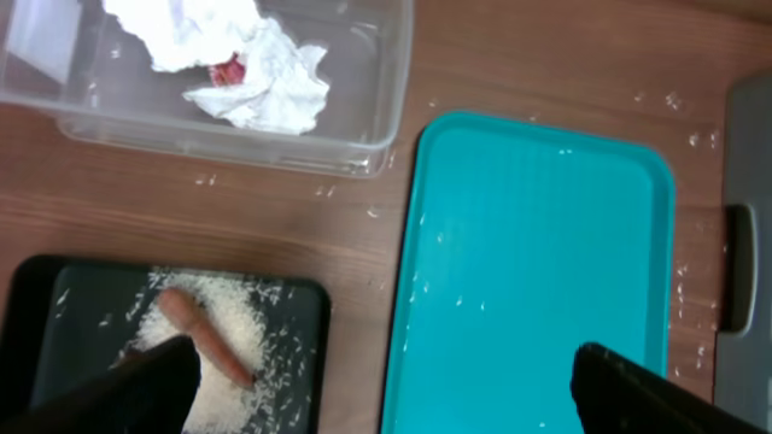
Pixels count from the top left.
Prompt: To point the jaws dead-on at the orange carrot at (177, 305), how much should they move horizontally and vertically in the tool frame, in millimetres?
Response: Left: 188 mm and down: 154 mm.

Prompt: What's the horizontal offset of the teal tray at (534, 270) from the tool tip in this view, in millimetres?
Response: Right: 162 mm.

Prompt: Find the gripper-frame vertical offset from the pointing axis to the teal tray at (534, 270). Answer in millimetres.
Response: Down: 167 mm.

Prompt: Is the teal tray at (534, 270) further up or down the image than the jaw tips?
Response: Up.

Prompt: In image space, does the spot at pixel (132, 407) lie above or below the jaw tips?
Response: Below.

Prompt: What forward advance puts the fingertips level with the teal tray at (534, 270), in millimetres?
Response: About 289 mm.

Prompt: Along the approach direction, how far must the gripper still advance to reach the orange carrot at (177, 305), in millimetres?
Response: About 210 mm.

